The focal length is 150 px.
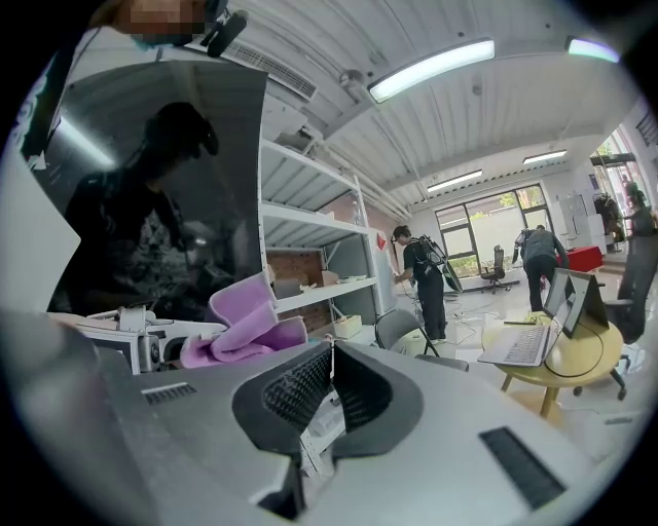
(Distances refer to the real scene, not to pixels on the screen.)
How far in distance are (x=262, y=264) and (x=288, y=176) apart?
1095 mm

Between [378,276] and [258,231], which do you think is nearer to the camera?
[258,231]

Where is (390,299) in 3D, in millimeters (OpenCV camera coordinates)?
(614, 366, 1618)

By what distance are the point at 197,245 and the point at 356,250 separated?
56.16 inches

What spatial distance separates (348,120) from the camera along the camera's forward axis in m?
1.43

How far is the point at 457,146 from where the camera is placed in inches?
79.65

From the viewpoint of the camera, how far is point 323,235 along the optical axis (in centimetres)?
136.0

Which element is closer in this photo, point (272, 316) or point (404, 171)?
point (272, 316)

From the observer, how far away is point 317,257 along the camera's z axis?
1801 millimetres

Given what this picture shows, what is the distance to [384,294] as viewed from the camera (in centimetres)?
146.7

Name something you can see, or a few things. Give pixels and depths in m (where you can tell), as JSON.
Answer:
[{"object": "purple cloth", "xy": [245, 326], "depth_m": 0.172}, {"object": "TV screen", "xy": [165, 195]}]

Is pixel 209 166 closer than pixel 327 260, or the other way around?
pixel 209 166

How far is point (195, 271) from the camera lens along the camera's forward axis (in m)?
0.18

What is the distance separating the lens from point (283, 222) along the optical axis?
87.9 cm

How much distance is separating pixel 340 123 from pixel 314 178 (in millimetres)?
1064

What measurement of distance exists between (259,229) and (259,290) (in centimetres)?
11.4

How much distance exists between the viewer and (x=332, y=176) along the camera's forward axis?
3.847ft

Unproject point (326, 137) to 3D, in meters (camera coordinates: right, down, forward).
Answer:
(-0.086, -1.603, 1.625)
